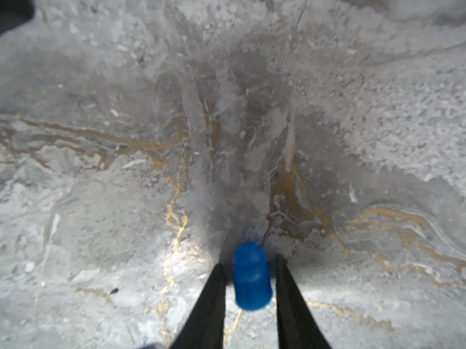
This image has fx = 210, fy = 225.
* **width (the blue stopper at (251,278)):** 1.5 cm
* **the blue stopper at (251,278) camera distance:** 8.4 cm
